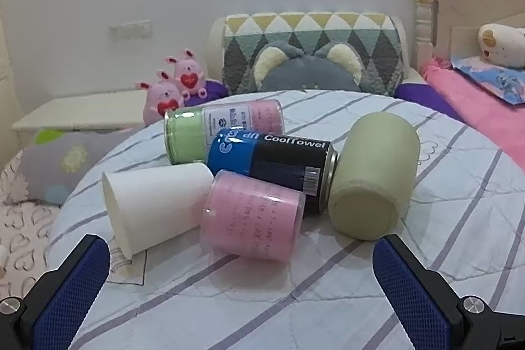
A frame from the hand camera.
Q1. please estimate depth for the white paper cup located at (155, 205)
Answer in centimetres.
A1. 22.9 cm

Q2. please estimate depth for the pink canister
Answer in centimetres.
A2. 21.7 cm

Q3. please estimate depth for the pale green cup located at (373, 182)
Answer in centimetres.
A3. 22.0 cm

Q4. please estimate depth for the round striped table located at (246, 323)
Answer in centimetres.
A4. 18.5 cm

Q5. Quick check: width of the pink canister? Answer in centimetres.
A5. 6.8 cm

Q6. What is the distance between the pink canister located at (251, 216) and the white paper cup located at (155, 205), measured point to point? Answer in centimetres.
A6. 7.2 cm

